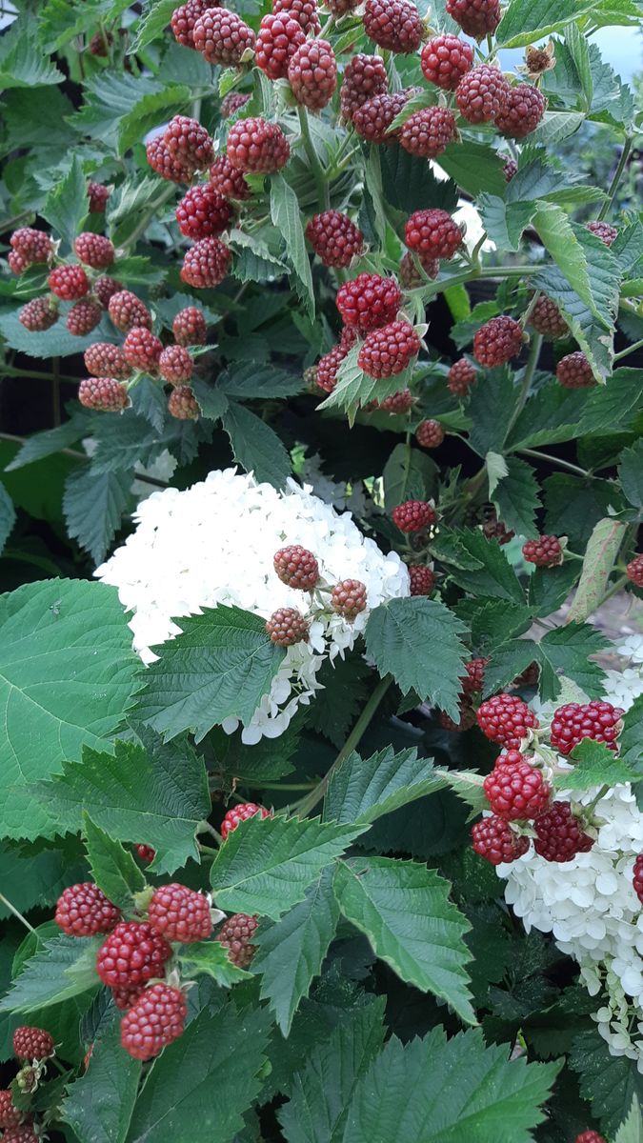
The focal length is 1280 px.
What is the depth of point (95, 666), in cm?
51.9
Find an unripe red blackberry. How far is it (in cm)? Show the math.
Position in the image: (585, 725)
Endpoints: (550, 731), (620, 719)
Apparent span = √((620 − 550)² + (731 − 719)²) = 71 px
Real span ≈ 2.4 cm
Distance from the camera = focal length × real span ÷ apparent span = 1280 × 2.4 ÷ 71 = 43.3 cm
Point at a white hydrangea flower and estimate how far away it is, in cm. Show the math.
Position in the image: (244, 576)
Endpoints: (127, 539), (406, 594)
Apparent span = √((406 − 127)² + (594 − 539)²) = 284 px
Real span ≈ 12.1 cm
Distance from the camera = focal length × real span ÷ apparent span = 1280 × 12.1 ÷ 284 = 54.5 cm
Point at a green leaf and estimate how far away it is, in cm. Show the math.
Position in the image: (296, 950)
Endpoints: (277, 1022), (329, 868)
Apparent span = √((329 − 277)² + (1022 − 868)²) = 163 px
Real span ≈ 5.4 cm
Distance from the camera = focal length × real span ÷ apparent span = 1280 × 5.4 ÷ 163 = 42.4 cm
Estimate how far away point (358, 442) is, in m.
0.655
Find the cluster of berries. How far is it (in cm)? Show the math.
Position in the image: (529, 783)
Endpoints: (512, 861), (558, 708)
Apparent span = √((558 − 512)² + (861 − 708)²) = 160 px
Real span ≈ 5.4 cm
Distance from the camera = focal length × real span ÷ apparent span = 1280 × 5.4 ÷ 160 = 43.2 cm
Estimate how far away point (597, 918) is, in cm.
48.4
